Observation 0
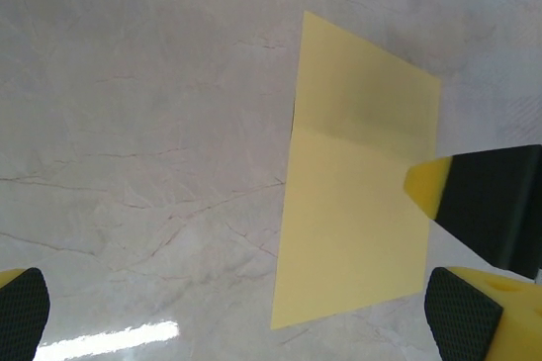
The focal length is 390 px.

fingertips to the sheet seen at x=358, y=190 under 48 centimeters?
Yes.
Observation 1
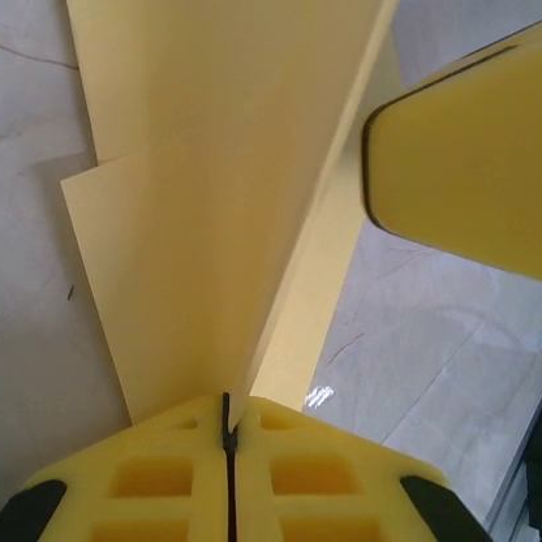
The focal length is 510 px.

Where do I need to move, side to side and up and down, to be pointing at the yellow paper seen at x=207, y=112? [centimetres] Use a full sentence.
To face the yellow paper seen at x=207, y=112 head-on, the hand should translate 0.4 centimeters left and 5.1 centimeters up.
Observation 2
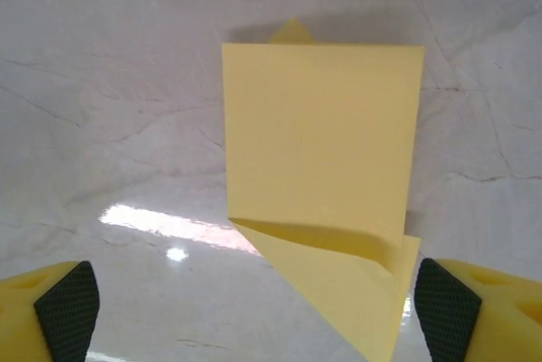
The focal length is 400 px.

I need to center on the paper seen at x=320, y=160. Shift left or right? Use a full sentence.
Relative to my fingers, the paper seen at x=320, y=160 is on my right.
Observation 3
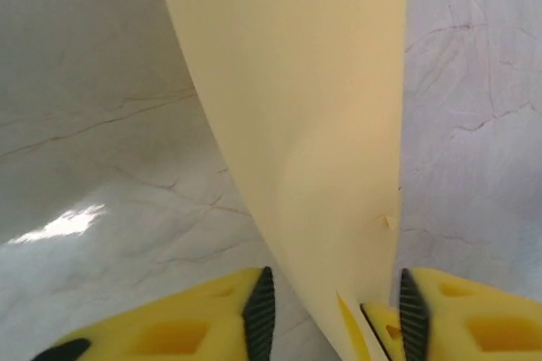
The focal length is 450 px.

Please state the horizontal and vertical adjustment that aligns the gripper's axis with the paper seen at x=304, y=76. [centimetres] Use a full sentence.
Pointing the fingers straight at the paper seen at x=304, y=76 calls for a shift of 0.8 centimeters left and 2.8 centimeters up.
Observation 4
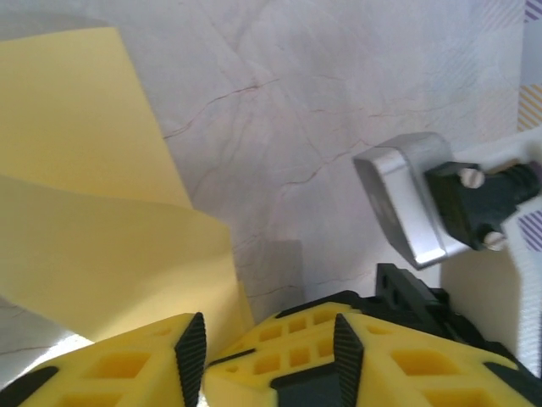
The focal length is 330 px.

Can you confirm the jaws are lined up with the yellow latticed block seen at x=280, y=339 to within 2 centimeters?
No.
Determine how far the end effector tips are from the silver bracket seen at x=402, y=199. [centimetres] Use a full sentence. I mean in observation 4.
The silver bracket seen at x=402, y=199 is located 5.7 centimeters from the end effector's fingertips.
